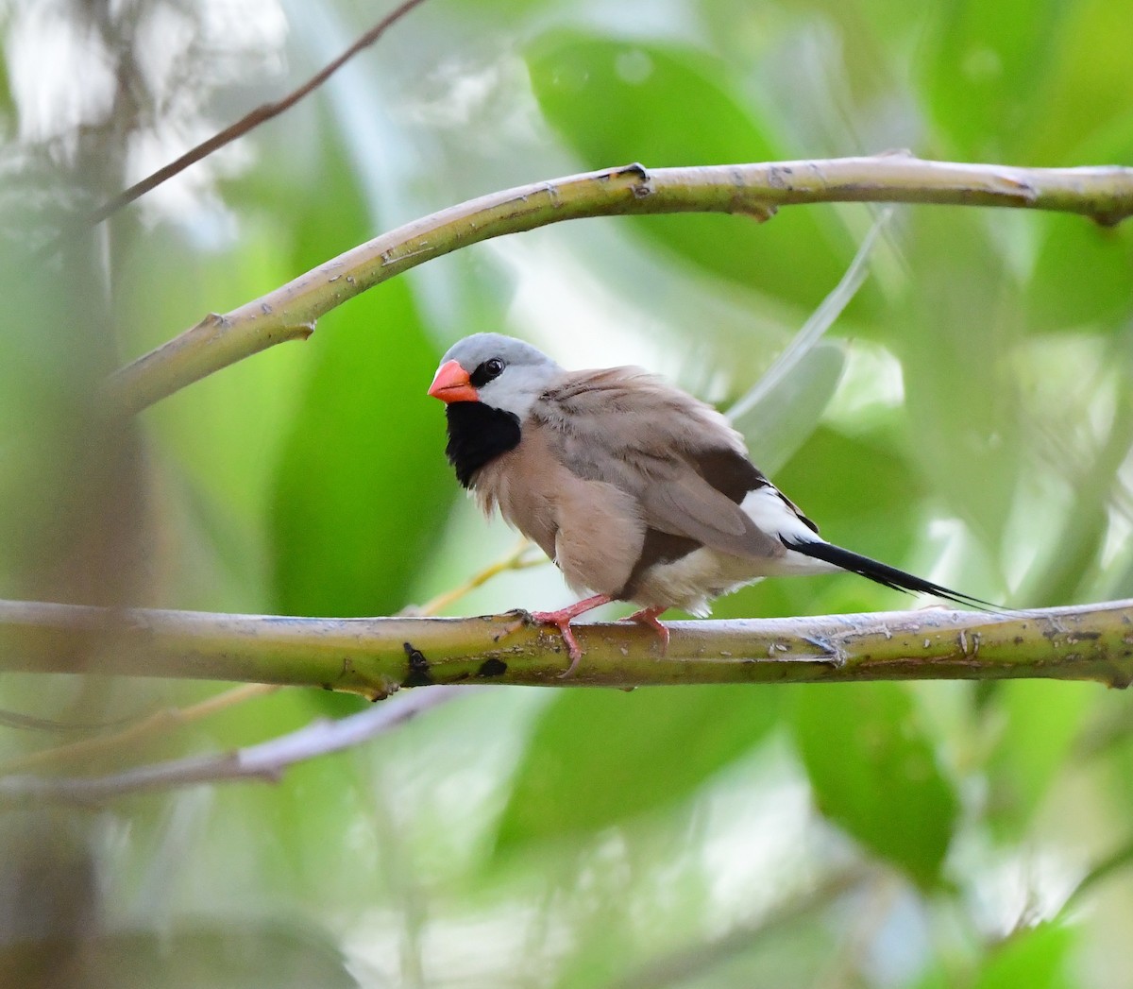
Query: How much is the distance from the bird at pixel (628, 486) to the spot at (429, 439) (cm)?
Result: 5.0cm.
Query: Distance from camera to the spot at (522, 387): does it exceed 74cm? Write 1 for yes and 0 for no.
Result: 0
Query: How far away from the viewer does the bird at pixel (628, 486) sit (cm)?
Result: 34.2cm.
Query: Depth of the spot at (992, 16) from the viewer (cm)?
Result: 38.8cm.
